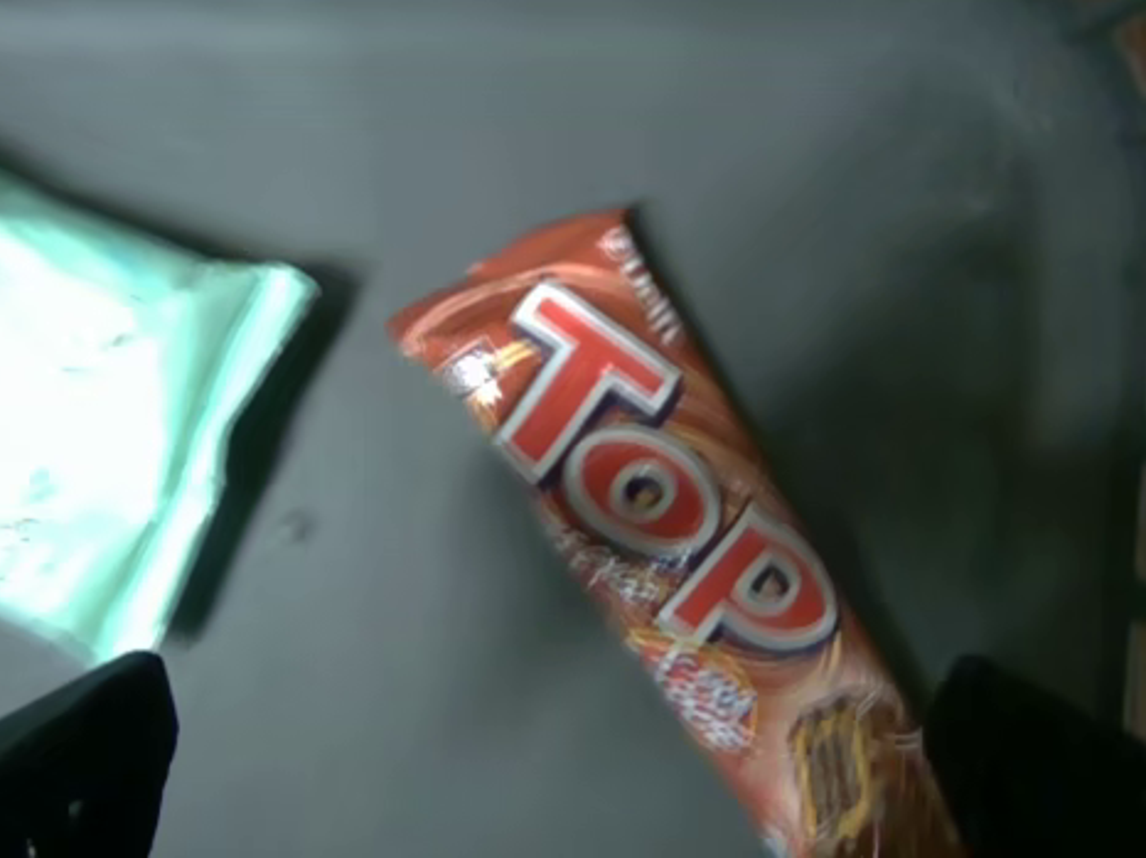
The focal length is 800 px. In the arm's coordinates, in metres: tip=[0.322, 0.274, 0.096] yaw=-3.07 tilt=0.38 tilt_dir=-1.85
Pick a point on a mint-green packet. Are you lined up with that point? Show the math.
Mint-green packet: pixel (13, 357)
Going straight down, the gripper lands at: (491, 537)
Error right in the image ≈ -0.085 m
Error up in the image ≈ 0.038 m
Image right, in the arm's axes = (cos(yaw), sin(yaw)) = (cos(-3.07), sin(-3.07)) = (-0.997, -0.072)
Image up, in the arm's axes = (-sin(yaw), cos(yaw)) = (0.072, -0.997)
Move = error right * image right + error up * image up = -0.085 * (-0.997, -0.072) + 0.038 * (0.072, -0.997) = (0.087, -0.032) m
Target = tip + move = (0.322, 0.274) + (0.087, -0.032) = (0.409, 0.242) m
Distance to move = sqrt(0.087^2 + (-0.032)^2) = 0.093 m
Lined up (within 0.02 m)? 0.093 >= 0.02, so no
